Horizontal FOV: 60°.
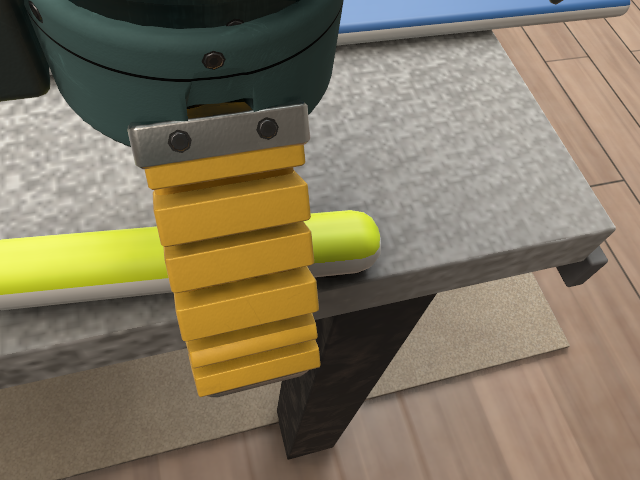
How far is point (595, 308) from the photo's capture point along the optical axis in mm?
1114

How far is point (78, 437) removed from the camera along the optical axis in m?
0.873

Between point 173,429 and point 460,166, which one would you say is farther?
point 173,429

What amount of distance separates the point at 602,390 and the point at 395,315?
0.791 meters

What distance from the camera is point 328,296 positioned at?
9.93 inches

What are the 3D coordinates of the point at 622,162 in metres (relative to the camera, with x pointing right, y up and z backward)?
(0.731, 0.187, -1.332)

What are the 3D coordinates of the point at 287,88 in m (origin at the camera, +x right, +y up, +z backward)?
(-0.007, 0.032, -0.118)

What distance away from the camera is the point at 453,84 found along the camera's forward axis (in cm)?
32.3

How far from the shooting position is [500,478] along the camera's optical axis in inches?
36.40

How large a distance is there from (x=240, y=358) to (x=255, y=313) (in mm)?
17

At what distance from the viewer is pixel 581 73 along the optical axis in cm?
148.6

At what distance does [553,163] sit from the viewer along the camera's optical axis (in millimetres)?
299

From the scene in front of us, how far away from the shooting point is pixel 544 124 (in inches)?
12.36

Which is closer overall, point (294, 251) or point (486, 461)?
point (294, 251)

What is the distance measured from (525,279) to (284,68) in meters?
1.094

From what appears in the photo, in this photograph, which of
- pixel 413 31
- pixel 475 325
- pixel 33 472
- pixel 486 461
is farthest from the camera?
pixel 475 325

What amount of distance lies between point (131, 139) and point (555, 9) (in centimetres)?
32.9

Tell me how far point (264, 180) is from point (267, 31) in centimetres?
3.9

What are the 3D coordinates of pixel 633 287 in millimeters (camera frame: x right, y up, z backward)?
(654, -99, -1150)

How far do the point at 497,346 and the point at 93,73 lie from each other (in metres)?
1.026

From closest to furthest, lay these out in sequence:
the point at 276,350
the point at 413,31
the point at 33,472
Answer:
the point at 276,350 → the point at 413,31 → the point at 33,472

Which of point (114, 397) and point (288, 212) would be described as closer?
point (288, 212)

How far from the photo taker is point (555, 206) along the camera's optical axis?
0.284 metres
